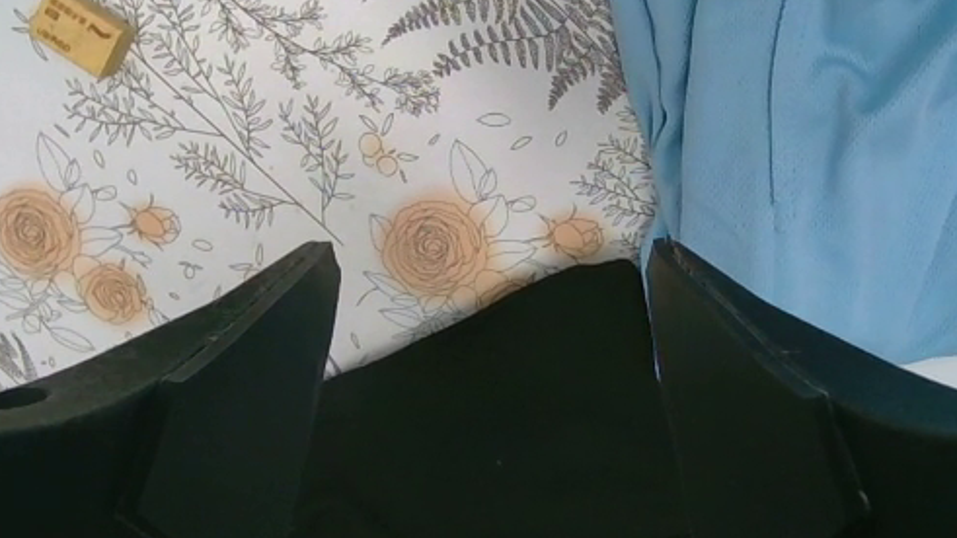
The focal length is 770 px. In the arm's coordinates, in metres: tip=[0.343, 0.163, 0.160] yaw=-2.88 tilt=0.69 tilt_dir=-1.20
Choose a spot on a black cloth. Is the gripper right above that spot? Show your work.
Black cloth: at (490, 476)
Where the gripper would land: (530, 139)
Error right in the picture ≈ -0.014 m
Error up in the picture ≈ -0.135 m
Picture right, in the arm's axes = (cos(yaw), sin(yaw)) = (cos(-2.88), sin(-2.88)) = (-0.966, -0.259)
Picture up, in the arm's axes = (-sin(yaw), cos(yaw)) = (0.259, -0.966)
Move = error right × picture right + error up × picture up = -0.014 × (-0.966, -0.259) + (-0.135) × (0.259, -0.966) = (-0.021, 0.134) m
New position = tip + move = (0.343, 0.163) + (-0.021, 0.134) = (0.322, 0.297) m
Length of the move = √((-0.021)² + 0.134²) = 0.136 m
Lined up (within 0.02 m)? 0.136 ≥ 0.02, so no
